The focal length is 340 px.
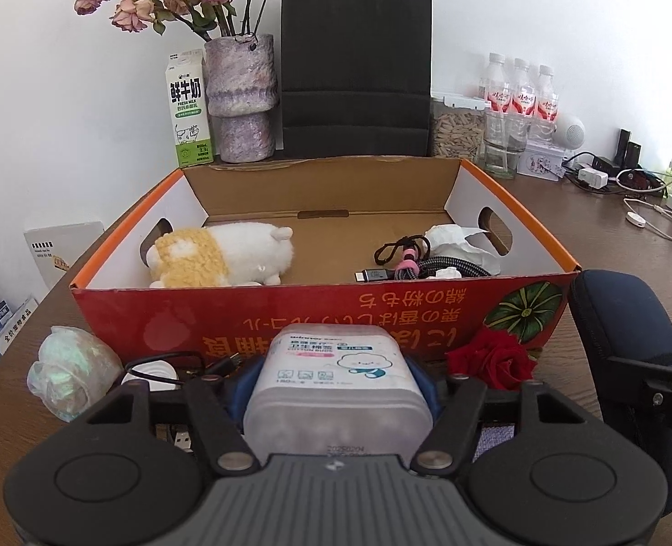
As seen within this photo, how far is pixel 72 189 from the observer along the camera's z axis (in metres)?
0.746

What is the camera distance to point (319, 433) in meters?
0.091

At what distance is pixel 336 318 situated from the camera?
0.186 m

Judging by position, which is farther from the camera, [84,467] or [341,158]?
[341,158]

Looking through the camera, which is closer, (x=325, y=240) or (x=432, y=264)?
(x=432, y=264)

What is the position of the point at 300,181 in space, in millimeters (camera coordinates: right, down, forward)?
(-40, -104, 379)

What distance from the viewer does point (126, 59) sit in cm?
56.2

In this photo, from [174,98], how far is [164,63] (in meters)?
0.154

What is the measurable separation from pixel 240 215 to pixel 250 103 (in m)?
0.270

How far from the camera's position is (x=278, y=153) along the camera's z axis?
2.133 feet

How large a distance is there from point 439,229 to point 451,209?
9.0 centimetres

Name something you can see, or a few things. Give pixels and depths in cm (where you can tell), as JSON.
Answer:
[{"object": "fluffy plush toy", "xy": [221, 256], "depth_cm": 25.1}, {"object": "frosted plastic cotton-bud box", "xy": [339, 383]}, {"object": "matt black paper bag", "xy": [357, 65], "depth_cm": 50.4}, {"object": "crinkly plastic wad", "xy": [68, 374], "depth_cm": 14.9}, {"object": "velvety red rose", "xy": [494, 361], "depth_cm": 16.9}, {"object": "braided cable", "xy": [464, 267]}]

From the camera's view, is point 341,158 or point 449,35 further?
point 449,35

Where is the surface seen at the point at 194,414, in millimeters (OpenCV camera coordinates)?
(-35, 35, 74)

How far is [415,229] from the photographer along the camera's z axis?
14.69 inches

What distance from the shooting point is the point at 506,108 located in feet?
1.864

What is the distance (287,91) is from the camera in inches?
20.88

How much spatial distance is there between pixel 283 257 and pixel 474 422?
228 millimetres
